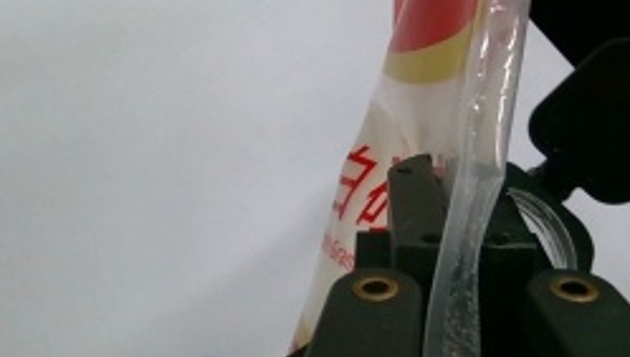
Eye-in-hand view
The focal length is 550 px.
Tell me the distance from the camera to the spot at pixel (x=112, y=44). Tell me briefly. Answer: Close to 315 millimetres.
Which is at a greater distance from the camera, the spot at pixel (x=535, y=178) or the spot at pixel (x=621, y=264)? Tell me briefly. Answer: The spot at pixel (x=621, y=264), I'd say.
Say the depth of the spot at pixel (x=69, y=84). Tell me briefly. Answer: I'd estimate 292 millimetres.
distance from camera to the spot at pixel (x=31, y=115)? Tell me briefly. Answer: The spot at pixel (x=31, y=115) sits about 276 millimetres away.
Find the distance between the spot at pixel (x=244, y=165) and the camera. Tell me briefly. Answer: It's roughly 310 millimetres from the lens.
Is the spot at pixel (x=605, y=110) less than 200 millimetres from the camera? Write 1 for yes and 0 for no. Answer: 0
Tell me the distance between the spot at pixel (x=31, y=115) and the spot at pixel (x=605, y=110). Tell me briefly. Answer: 274 millimetres
